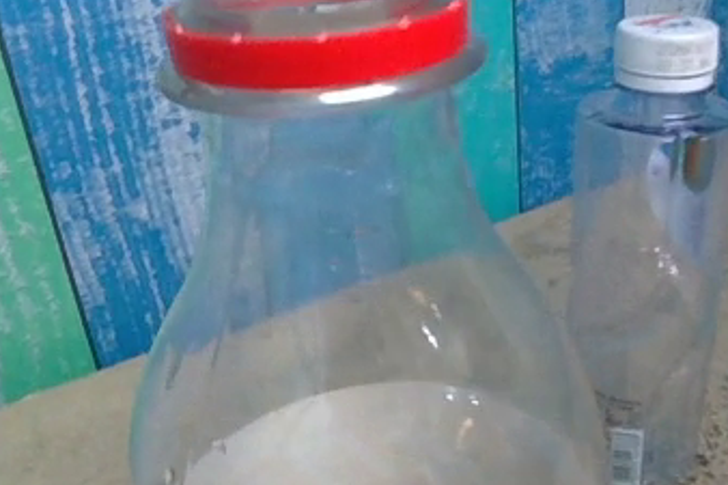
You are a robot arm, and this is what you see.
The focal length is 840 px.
(1) Should the robot plan a wider path for the white cap near (664, 52) than for the bottle near (660, 139)?
Solution: no
(2) In a horizontally flipped print of this photo, which half, right or left, should you tell a friend to check for the bottle near (660, 139)?
Solution: left
